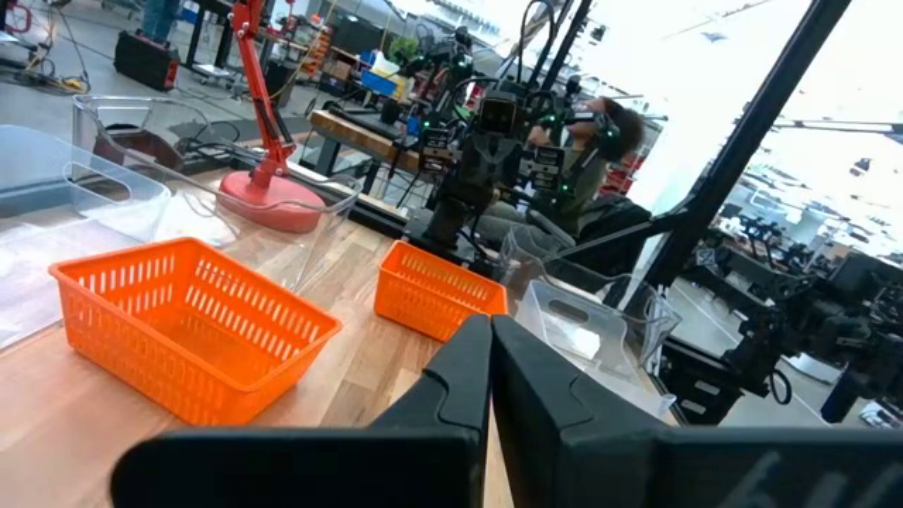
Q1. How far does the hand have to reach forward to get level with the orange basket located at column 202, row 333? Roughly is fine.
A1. About 24 centimetres

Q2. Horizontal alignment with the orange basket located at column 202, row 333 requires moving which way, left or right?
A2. Left

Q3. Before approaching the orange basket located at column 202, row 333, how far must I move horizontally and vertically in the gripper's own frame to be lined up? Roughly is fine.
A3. 22 centimetres left; 14 centimetres down

